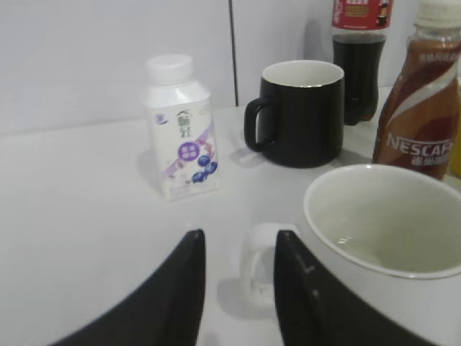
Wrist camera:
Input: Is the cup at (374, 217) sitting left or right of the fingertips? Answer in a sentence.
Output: Relative to my fingers, the cup at (374, 217) is on my right.
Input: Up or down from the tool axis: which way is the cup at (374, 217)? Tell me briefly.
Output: The gripper should go down.
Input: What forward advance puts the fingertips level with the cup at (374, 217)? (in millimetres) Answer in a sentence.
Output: The cup at (374, 217) lies ahead of the gripper tips, along the gripper axis, by 87 mm.
